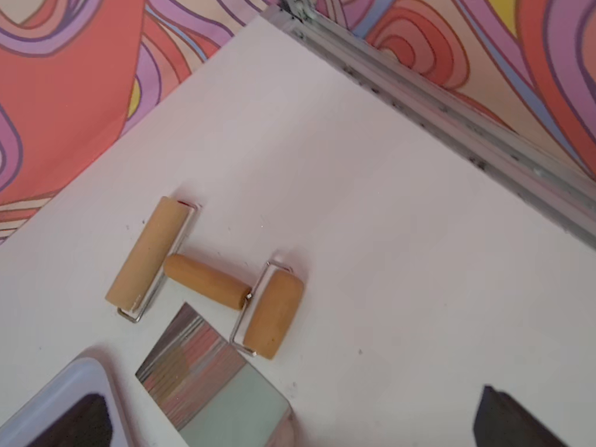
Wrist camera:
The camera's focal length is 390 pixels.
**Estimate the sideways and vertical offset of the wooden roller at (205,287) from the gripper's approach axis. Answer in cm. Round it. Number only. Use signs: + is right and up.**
[-8, -14]

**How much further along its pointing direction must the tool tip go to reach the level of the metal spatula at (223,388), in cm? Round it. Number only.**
16

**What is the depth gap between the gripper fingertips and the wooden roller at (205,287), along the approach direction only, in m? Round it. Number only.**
0.21

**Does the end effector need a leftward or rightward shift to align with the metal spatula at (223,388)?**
left

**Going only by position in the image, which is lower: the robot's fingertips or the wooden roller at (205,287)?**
the robot's fingertips

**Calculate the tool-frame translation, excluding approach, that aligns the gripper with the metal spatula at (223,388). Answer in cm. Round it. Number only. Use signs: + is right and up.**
[-6, -19]

